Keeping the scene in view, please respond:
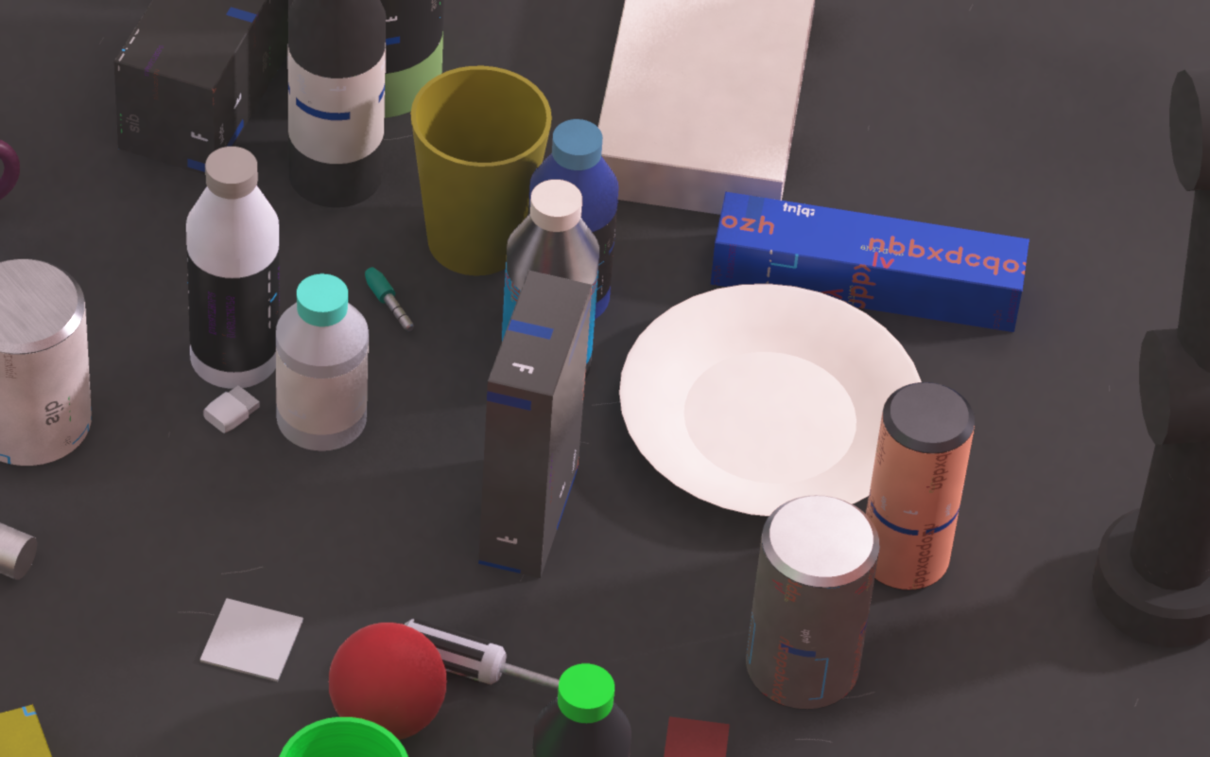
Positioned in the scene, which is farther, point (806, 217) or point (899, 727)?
point (806, 217)

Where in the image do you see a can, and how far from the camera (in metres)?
[919,482], 2.406 metres

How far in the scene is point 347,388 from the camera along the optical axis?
249.7cm

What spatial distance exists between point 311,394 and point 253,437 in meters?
0.06

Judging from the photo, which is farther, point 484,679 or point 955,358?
point 955,358

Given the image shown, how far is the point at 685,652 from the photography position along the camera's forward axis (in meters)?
2.45

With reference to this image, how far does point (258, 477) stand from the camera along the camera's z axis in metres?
2.52

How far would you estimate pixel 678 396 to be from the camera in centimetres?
256.8

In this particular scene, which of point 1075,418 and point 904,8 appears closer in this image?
point 1075,418

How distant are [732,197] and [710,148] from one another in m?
0.04

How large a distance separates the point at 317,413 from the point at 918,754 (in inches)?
16.24

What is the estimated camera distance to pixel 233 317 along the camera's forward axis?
2.51m

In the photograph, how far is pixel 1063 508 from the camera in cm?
253.4

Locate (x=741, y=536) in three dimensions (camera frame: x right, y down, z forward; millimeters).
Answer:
(81, 94, 2506)

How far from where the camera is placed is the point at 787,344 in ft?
8.53

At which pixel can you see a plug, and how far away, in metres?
(387, 296), 2.606 metres

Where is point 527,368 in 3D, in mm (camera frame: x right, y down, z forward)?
(-44, -6, 2365)

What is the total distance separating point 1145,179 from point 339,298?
57.1cm

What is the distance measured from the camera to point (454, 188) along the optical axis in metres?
2.56
